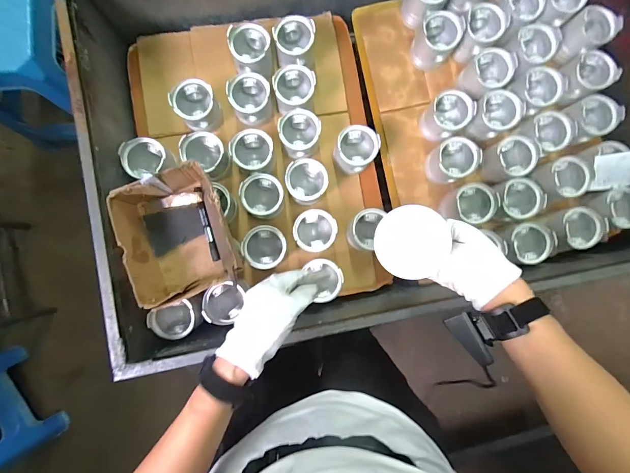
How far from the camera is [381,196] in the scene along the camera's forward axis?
0.75 meters

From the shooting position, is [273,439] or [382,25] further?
[382,25]

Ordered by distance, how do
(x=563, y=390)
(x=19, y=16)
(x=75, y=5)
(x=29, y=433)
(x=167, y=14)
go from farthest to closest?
1. (x=29, y=433)
2. (x=19, y=16)
3. (x=167, y=14)
4. (x=75, y=5)
5. (x=563, y=390)

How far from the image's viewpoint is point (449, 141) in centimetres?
67.0

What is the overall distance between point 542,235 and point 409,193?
10.94 inches

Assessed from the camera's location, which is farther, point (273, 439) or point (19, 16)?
point (19, 16)

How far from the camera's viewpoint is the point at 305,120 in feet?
2.24

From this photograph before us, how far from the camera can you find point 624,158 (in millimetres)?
638

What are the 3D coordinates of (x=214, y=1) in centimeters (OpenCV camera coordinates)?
(-21.8, -50.9, 70.5)

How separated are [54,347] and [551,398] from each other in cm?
162.5

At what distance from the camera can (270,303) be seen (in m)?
0.37

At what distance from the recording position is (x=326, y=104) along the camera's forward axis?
2.449ft

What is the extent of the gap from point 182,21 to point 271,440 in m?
0.86

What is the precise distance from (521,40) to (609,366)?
130.1 centimetres

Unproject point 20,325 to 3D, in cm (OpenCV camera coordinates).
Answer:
(-106.6, 32.3, 117.5)

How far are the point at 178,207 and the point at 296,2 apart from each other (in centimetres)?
53.7

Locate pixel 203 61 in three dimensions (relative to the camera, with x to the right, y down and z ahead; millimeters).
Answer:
(-257, -403, 750)

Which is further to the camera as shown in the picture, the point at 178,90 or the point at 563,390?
the point at 178,90

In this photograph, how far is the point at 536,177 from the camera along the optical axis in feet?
2.29

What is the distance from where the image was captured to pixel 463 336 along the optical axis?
16.05 inches

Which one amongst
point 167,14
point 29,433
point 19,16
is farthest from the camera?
point 29,433

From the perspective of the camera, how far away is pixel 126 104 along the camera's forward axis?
0.73 meters
